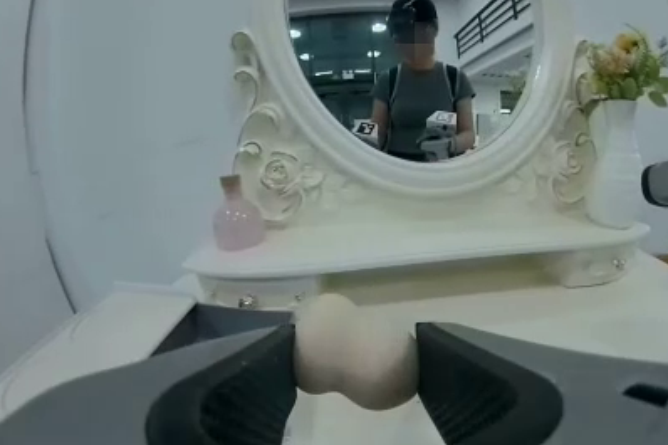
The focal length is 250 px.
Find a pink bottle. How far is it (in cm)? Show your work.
Position in the image: (237, 217)
Opposite edges: (215, 213), (259, 213)
Apparent size = 259 - 215 = 44 px
Actual size ≈ 6.3 cm
Distance = focal length * actual size / apparent size = 250 * 6.3 / 44 = 35.8 cm
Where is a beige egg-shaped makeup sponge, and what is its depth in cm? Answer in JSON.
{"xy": [353, 350], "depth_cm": 7.9}
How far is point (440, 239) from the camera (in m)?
0.34
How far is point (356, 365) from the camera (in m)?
0.08
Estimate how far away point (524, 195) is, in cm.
39.3
